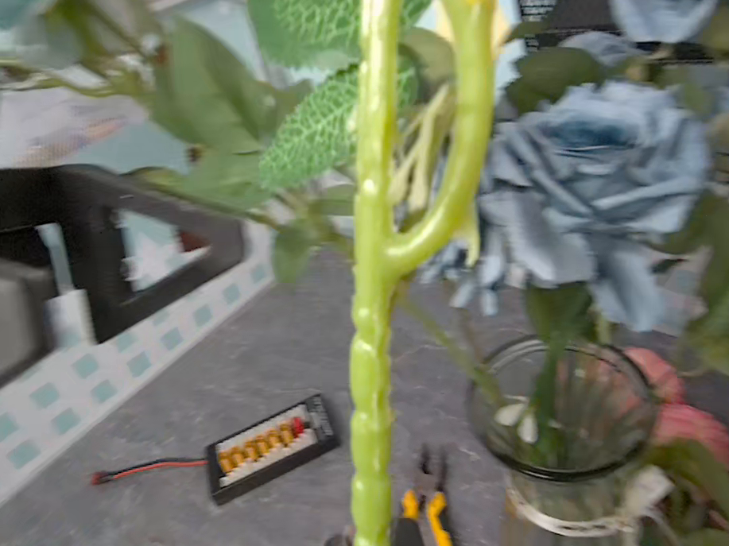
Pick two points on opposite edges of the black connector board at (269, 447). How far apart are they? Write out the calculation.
Real size ≈ 14.4 cm
Edges: (208, 478), (330, 418)
Size in the image = √((330 - 208)² + (478 - 418)²) = 136 px
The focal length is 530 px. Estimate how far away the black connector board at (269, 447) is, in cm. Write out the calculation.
Distance = focal length · real size / size in the image = 530 · 14.4 / 136 = 56.1 cm
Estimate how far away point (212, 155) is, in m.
0.221
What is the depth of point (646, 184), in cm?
19.4
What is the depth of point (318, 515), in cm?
52.9
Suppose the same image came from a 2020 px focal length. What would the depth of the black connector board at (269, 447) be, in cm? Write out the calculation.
Distance = focal length · real size / size in the image = 2020 · 14.4 / 136 = 213.9 cm
